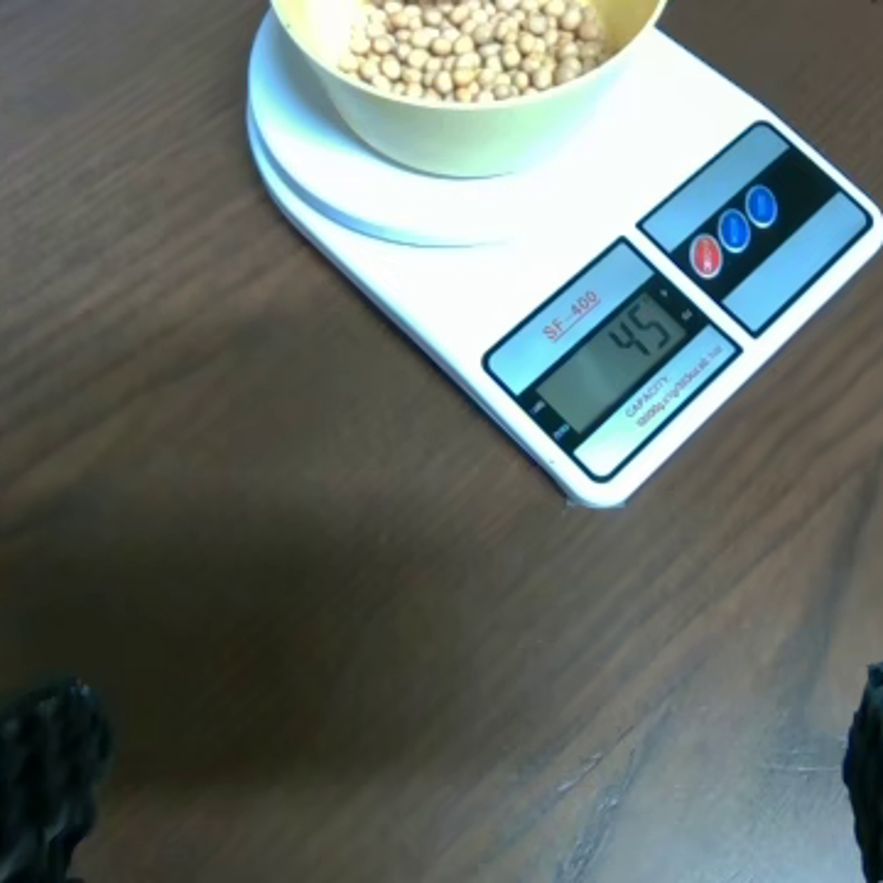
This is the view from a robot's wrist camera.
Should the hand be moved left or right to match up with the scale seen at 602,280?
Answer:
right
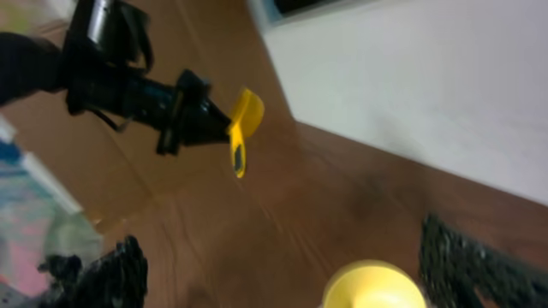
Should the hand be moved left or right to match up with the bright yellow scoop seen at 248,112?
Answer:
left
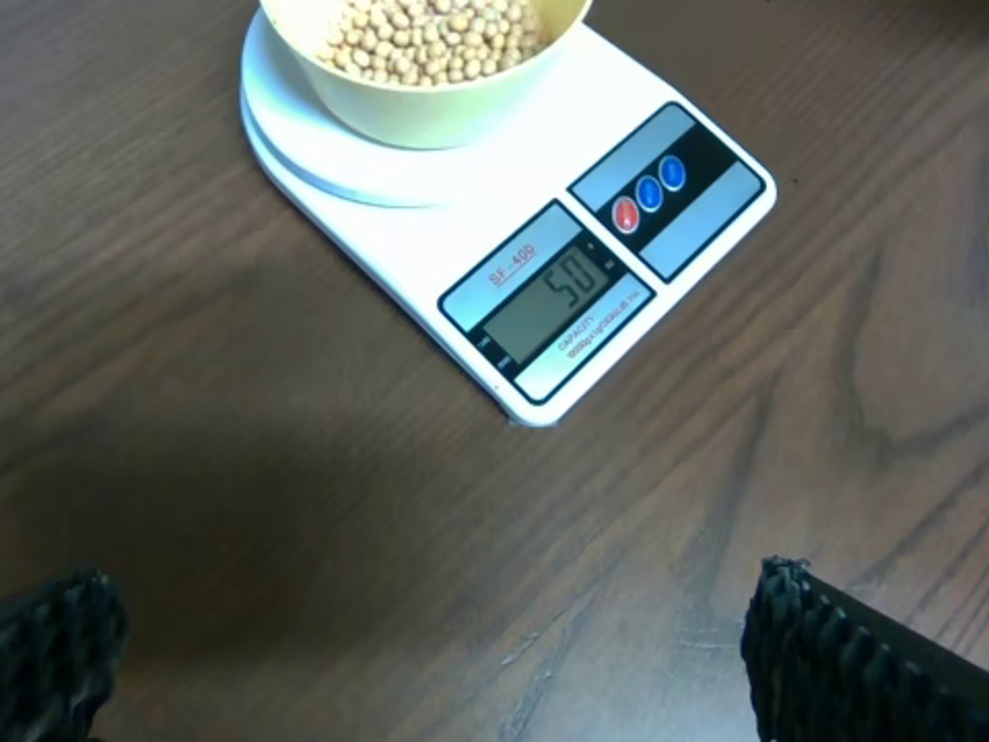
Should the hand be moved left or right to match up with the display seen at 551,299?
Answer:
right
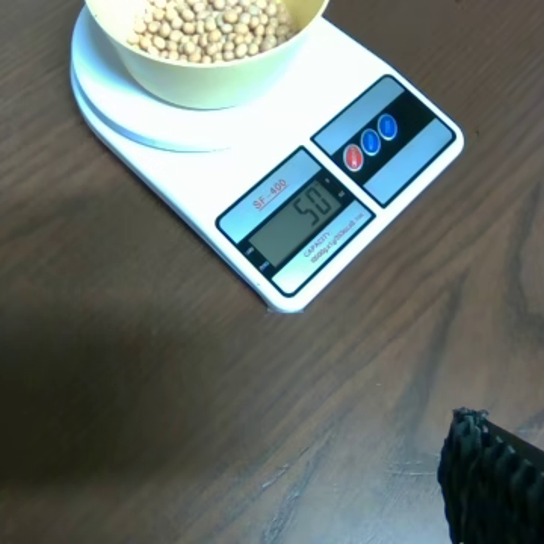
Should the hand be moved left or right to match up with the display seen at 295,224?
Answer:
right
